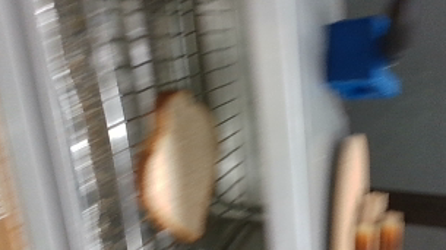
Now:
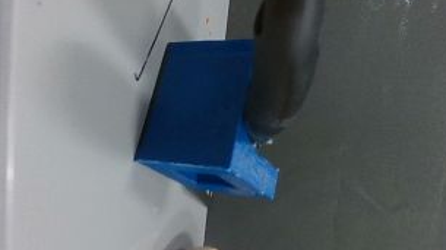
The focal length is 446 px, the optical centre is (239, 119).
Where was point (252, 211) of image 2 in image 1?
[361, 130]
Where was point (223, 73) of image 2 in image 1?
[359, 36]
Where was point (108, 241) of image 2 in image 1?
[314, 125]
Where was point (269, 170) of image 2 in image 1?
[388, 82]
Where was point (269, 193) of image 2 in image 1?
[389, 95]
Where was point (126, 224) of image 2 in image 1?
[318, 118]
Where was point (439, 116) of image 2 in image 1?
out of view
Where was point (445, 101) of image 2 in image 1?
out of view
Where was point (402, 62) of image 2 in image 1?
out of view
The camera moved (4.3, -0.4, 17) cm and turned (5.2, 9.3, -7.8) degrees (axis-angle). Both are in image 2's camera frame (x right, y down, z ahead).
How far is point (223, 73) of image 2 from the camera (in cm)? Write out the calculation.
Match in image 1: (359, 36)
Lens distortion: small
With the camera's turn undone = (359, 36) rotated by (-5.2, -9.3, 7.8) degrees = (290, 91)
Shift in x = 290 − 223 = 67 px
Pixels from centre = 290 − 239 = 51 px
Depth = (focal length × move right − pixels from centre × move ahead) / shift = (446 × 4.3 − 51 × 17) / 67 = (1917.8 − 867) / 67 = 1050.8 / 67 = 15.7 cm
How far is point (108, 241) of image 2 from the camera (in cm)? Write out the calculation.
Match in image 1: (314, 125)
Lens distortion: small
With the camera's turn undone = (314, 125) rotated by (-5.2, -9.3, 7.8) degrees = (237, 170)
Shift in x = 237 − 108 = 129 px
Pixels from centre = 237 − 239 = -2 px
Depth = (focal length × move right − pixels from centre × move ahead) / shift = (446 × 4.3 − (-2) × 17) / 129 = (1917.8 − (-34)) / 129 = 1951.8 / 129 = 15.1 cm
